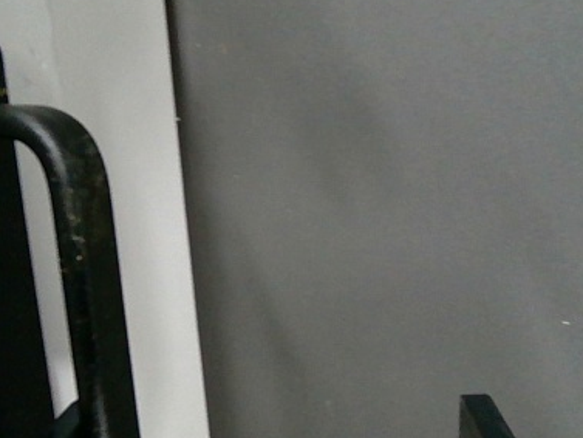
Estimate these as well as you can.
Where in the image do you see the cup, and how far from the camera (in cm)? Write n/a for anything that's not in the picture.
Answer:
n/a
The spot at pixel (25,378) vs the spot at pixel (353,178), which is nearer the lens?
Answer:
spot at pixel (25,378)
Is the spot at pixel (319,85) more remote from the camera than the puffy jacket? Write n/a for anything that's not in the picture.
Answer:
n/a
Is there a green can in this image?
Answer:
No
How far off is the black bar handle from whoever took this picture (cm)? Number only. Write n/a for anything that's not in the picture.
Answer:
11.8
